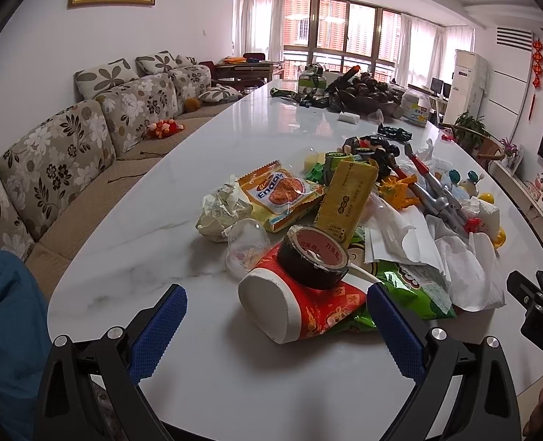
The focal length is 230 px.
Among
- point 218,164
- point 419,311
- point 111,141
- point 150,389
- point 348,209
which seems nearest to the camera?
point 150,389

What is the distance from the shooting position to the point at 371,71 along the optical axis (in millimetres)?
3442

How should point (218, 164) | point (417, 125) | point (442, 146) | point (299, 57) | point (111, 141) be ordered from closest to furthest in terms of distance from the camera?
point (218, 164) < point (442, 146) < point (417, 125) < point (111, 141) < point (299, 57)

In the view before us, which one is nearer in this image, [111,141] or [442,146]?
[442,146]

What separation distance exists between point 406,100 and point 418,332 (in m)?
0.844

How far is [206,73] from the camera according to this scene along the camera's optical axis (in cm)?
203.4

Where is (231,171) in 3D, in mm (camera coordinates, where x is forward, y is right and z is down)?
(307, -56, -68)

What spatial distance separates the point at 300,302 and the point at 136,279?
0.142 metres

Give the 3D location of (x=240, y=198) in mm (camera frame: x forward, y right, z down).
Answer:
(205, -28, -20)

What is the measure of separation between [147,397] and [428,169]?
13.54 inches

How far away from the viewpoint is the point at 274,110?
1.909ft

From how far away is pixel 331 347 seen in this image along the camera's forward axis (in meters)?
0.133

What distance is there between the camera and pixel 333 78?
67.3cm

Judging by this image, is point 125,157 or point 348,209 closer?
point 348,209

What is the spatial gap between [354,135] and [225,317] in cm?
45.9

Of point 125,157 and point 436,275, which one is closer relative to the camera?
point 436,275

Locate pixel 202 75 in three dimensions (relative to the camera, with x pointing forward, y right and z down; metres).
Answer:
(1.984, -0.735, -1.555)

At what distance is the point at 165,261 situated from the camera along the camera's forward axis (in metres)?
0.185

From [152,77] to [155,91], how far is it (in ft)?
0.459

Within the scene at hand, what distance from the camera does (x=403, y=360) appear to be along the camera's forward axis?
0.205 ft

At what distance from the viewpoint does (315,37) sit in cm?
320.2

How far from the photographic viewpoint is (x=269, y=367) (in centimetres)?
12.3
